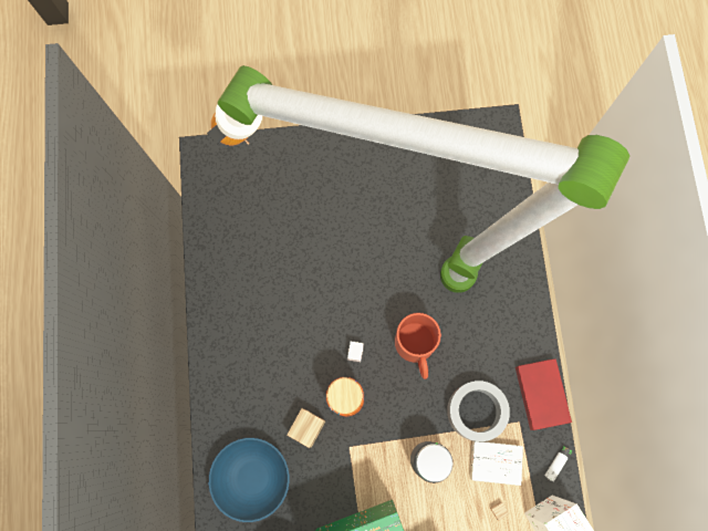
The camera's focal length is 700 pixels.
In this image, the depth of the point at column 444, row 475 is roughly 115 cm.
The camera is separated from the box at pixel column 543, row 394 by 128 cm.
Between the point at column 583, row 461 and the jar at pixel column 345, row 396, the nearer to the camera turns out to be the jar at pixel column 345, row 396.
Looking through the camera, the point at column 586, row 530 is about 110 cm away.
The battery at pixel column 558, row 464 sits 126 cm from the camera.
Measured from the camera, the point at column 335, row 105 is 83 cm away.
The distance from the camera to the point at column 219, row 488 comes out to 125 cm.
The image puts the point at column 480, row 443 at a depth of 126 cm.
